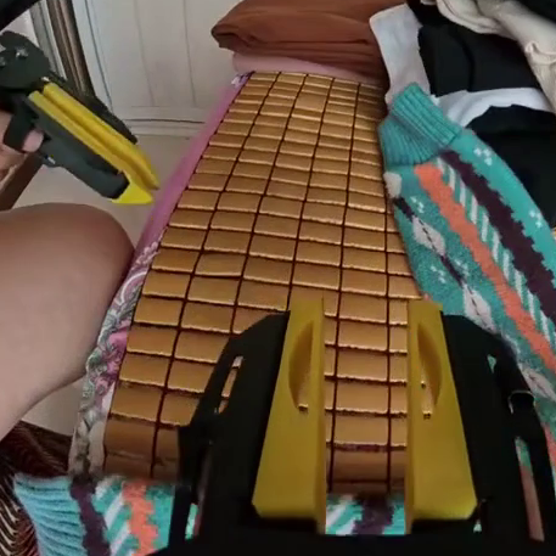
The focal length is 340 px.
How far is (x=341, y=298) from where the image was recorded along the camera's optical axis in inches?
10.85

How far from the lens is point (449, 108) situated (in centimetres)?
27.9

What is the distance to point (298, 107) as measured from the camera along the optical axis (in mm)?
412

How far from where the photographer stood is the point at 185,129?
50.41 inches

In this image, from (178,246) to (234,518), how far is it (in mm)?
275

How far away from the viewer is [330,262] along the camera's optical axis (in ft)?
0.959

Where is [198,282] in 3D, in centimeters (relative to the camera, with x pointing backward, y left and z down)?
(-28.7, 6.6, 0.3)

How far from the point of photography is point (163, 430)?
0.750ft

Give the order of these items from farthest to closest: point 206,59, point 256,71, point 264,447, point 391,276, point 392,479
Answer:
1. point 206,59
2. point 256,71
3. point 391,276
4. point 392,479
5. point 264,447

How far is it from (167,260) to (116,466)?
6.68 inches

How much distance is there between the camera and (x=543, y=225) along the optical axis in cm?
24.8

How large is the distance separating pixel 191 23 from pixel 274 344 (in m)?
1.219

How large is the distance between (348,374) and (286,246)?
0.405 feet

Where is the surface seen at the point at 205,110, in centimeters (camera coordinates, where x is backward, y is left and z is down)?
(-122.0, 29.8, -62.3)

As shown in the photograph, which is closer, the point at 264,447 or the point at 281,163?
the point at 264,447

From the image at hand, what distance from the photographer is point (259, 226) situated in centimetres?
31.3

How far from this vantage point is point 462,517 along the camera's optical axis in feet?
0.156

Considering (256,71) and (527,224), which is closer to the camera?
(527,224)

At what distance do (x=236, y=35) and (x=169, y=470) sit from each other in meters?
0.526

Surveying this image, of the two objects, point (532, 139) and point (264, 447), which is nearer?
point (264, 447)

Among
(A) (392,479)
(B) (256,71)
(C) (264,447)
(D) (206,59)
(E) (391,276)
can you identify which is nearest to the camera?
(C) (264,447)

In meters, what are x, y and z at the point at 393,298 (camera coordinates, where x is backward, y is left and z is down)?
(-0.274, -0.096, 0.017)

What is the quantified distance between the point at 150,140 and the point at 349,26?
43.18 inches
